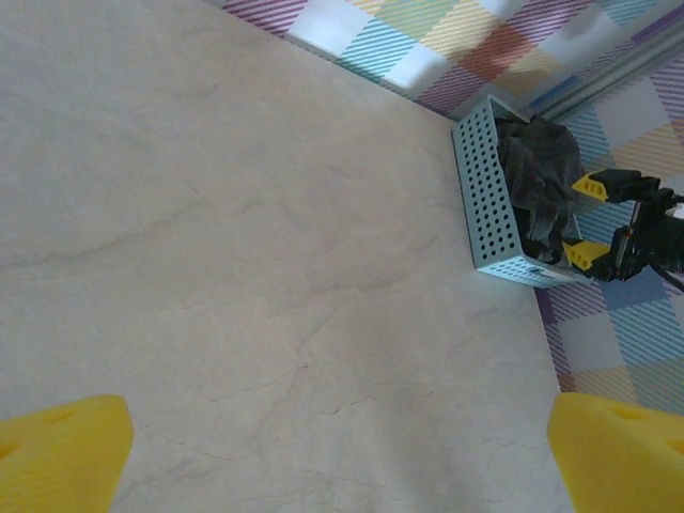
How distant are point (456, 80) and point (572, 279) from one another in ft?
1.21

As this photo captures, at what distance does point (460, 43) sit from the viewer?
0.62 meters

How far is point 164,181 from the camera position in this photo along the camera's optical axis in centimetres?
38.4

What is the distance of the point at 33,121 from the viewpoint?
0.33 m

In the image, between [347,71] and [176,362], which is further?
[347,71]

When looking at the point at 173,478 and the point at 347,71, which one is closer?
the point at 173,478

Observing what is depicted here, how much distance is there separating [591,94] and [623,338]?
42.4 centimetres

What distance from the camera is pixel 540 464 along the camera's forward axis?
0.57 metres

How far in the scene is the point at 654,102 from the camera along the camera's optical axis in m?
0.68

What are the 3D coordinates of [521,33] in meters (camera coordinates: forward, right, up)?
(0.620, 0.277, 0.335)

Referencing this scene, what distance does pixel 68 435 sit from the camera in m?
0.07

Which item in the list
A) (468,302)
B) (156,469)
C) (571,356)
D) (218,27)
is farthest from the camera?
(571,356)

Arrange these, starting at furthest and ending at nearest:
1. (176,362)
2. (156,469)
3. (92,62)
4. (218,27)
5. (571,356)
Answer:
(571,356) → (218,27) → (92,62) → (176,362) → (156,469)

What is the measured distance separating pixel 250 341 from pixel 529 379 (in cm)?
45.4

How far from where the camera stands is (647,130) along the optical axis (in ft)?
2.23

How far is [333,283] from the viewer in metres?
0.46

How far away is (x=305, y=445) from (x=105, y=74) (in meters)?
0.39

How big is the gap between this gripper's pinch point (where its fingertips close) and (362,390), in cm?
36.0

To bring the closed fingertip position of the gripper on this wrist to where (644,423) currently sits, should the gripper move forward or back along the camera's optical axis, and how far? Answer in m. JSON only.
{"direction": "back", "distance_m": 0.019}

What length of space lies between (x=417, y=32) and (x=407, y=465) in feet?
1.84

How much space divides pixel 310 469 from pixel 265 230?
0.23 m

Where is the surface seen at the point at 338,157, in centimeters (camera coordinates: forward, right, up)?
(53.6, 0.3, 12.8)

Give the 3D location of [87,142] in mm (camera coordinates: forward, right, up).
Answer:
(353, -211, 98)

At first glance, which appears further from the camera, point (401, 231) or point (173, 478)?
point (401, 231)

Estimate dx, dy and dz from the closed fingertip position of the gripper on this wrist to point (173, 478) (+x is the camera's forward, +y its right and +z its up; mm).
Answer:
(215, -121, -128)

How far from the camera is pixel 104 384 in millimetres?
302

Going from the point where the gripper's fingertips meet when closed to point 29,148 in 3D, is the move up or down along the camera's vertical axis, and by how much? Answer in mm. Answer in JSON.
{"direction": "up", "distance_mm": 121}
